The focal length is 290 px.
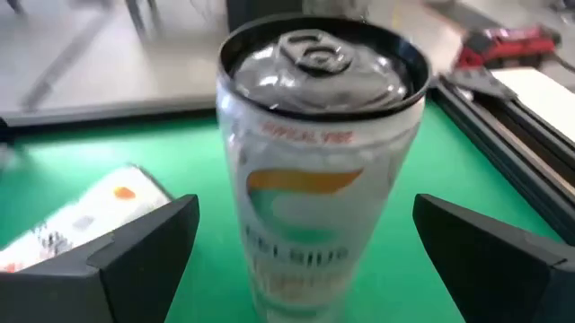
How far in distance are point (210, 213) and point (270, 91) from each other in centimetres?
17.1

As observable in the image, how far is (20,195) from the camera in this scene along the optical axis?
0.784 ft

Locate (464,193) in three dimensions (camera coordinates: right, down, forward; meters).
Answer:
(0.152, 0.027, 0.248)

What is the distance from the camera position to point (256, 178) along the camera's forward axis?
0.273 feet

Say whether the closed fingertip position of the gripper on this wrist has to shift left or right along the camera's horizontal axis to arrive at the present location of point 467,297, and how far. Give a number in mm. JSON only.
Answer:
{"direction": "right", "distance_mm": 41}

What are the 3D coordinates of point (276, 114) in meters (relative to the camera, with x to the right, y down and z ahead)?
(-0.002, -0.012, 0.071)

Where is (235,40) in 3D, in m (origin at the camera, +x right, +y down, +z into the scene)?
(-0.016, -0.038, 0.092)

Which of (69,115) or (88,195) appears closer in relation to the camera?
(88,195)

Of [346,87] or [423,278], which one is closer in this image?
[346,87]

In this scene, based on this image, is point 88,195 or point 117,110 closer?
point 88,195

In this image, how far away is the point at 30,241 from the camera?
0.153 metres

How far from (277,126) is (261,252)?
0.056 meters

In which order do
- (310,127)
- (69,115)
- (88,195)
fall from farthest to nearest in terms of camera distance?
1. (69,115)
2. (88,195)
3. (310,127)

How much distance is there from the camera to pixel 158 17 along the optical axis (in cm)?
270.9

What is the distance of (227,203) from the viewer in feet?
0.782

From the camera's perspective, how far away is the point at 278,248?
102mm

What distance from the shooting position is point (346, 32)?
103mm

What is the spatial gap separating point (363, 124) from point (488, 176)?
0.825ft

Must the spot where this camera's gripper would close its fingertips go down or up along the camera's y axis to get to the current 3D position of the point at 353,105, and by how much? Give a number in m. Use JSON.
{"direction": "up", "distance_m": 0.034}

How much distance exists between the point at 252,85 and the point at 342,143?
3.2 centimetres

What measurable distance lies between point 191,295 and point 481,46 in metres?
1.981

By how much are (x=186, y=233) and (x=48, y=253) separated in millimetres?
110

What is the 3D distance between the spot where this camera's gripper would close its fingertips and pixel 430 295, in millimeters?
134

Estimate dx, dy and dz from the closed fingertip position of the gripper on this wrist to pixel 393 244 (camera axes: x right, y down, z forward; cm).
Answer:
(6.8, 4.2, 10.5)

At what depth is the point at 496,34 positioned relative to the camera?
5.367ft

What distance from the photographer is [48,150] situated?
276mm

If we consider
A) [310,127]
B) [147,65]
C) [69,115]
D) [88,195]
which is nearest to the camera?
[310,127]
